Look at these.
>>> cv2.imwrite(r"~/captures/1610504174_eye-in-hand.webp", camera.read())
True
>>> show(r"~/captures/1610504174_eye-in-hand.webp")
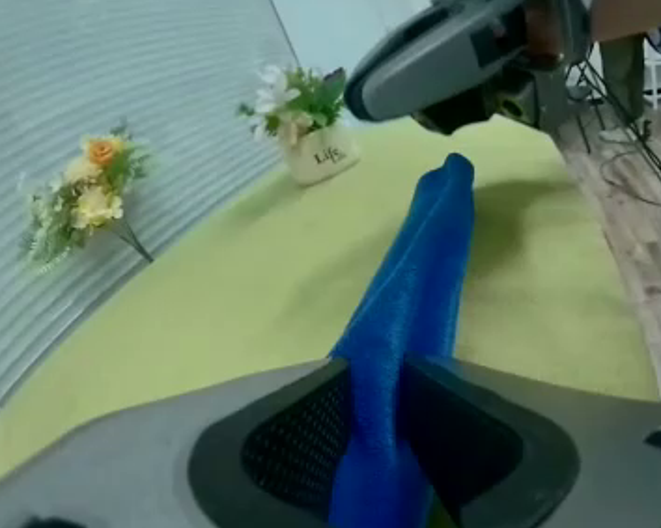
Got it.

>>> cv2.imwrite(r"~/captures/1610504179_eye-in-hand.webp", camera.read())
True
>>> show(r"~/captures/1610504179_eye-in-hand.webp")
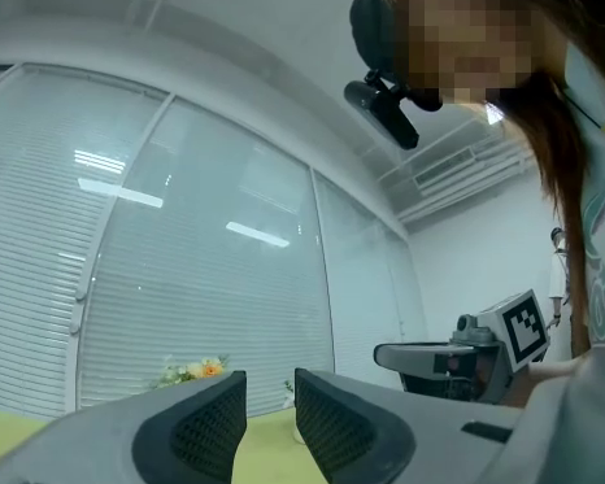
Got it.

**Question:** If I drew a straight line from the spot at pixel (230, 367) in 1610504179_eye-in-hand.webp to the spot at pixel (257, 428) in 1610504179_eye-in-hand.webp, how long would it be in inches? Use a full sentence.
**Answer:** The spot at pixel (230, 367) in 1610504179_eye-in-hand.webp and the spot at pixel (257, 428) in 1610504179_eye-in-hand.webp sit about 9.0 in from each other.

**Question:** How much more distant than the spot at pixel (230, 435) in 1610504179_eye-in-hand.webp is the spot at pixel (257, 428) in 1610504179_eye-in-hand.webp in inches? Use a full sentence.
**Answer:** The additional distance from the camera to the spot at pixel (257, 428) in 1610504179_eye-in-hand.webp, beyond the spot at pixel (230, 435) in 1610504179_eye-in-hand.webp, is 14.0 in.

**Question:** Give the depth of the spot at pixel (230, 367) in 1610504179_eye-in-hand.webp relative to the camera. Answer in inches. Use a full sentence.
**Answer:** The depth at the spot at pixel (230, 367) in 1610504179_eye-in-hand.webp is 22.3 in.

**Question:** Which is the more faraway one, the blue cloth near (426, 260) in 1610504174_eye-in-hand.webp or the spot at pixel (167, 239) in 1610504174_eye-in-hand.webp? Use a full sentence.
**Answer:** When the blue cloth near (426, 260) in 1610504174_eye-in-hand.webp and the spot at pixel (167, 239) in 1610504174_eye-in-hand.webp are compared by camera distance, the farther is the spot at pixel (167, 239) in 1610504174_eye-in-hand.webp.

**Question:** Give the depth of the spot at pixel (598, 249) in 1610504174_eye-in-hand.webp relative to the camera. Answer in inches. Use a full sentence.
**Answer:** The distance between the lens and the spot at pixel (598, 249) in 1610504174_eye-in-hand.webp is 4.7 in.

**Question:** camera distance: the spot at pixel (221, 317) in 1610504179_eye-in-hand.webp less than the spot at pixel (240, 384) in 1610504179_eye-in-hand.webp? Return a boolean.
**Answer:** false

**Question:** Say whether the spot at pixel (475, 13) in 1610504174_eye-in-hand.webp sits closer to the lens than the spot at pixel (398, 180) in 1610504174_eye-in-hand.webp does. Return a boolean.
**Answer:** true

